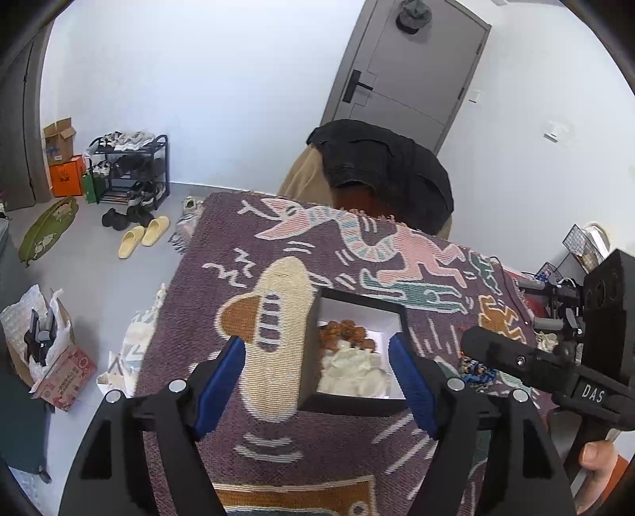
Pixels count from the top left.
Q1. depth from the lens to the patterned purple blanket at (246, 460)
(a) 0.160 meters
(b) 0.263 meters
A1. a

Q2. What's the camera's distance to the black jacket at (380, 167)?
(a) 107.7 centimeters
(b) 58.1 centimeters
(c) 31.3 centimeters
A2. b

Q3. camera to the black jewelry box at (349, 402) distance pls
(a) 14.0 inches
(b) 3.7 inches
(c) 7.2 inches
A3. c

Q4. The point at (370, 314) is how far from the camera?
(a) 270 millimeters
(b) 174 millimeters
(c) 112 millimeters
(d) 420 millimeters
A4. a

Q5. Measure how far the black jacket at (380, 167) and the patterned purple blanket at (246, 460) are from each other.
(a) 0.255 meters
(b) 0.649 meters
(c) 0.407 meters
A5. b

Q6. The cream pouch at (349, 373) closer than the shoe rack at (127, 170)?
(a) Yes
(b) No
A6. a

